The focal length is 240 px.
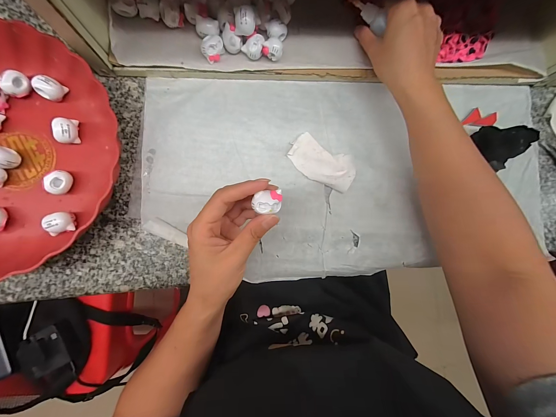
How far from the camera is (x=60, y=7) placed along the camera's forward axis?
0.189 metres

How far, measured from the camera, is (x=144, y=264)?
0.266 m

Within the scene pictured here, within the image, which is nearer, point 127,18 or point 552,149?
point 127,18

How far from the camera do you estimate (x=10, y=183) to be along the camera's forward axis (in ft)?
0.836

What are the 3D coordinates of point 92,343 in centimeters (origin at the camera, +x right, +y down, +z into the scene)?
(-38.3, 27.9, 48.9)

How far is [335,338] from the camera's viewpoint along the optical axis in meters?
0.226

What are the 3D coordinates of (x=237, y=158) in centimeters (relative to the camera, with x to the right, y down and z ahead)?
(-4.8, -5.9, 28.0)

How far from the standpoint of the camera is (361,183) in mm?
297

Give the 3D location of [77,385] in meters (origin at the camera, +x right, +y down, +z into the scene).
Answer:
(-0.406, 0.359, 0.480)

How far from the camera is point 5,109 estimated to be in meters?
0.255

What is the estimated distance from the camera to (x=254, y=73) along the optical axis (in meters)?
0.282

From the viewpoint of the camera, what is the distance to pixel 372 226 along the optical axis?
0.297 meters

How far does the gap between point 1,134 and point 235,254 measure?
0.295m

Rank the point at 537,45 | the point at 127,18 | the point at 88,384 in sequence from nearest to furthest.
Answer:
the point at 127,18 → the point at 537,45 → the point at 88,384

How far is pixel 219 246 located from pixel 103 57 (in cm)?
23.5

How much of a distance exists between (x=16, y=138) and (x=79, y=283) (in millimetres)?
173

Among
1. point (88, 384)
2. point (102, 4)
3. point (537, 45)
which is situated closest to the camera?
point (102, 4)

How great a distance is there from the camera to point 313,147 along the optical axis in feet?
0.934

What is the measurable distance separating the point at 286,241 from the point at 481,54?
0.343 m

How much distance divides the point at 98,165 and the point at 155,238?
4.10 inches

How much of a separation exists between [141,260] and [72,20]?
230mm

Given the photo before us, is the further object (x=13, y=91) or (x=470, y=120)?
(x=470, y=120)

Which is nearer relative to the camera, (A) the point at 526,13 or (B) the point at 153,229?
(B) the point at 153,229
